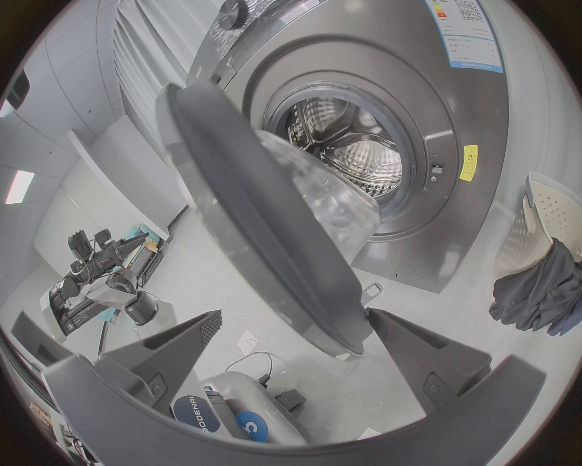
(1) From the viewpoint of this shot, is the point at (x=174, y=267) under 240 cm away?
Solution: yes
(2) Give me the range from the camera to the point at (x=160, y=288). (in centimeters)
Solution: around 147.9 cm
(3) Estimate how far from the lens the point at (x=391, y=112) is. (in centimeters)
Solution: around 15.5 cm
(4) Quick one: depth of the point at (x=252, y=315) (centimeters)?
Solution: around 72.2 cm
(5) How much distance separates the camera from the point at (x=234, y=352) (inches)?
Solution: around 24.5 in
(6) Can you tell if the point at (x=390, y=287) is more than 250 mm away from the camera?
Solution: yes
